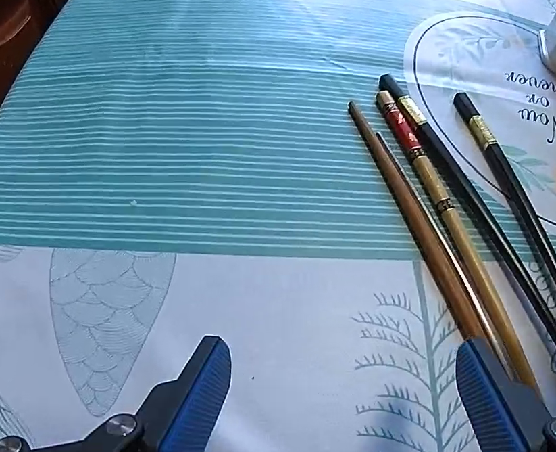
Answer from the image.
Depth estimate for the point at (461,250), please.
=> Roughly 17.4 centimetres from the viewpoint.
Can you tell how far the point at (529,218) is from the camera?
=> It's 18.0 centimetres away.
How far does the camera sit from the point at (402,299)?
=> About 16.5 centimetres from the camera.
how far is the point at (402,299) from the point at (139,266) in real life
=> That's roughly 11.0 centimetres.
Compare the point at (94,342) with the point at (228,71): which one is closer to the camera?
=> The point at (94,342).
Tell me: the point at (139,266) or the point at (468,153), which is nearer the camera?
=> The point at (139,266) is nearer the lens.
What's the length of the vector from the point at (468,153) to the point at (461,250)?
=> About 6.2 centimetres apart.
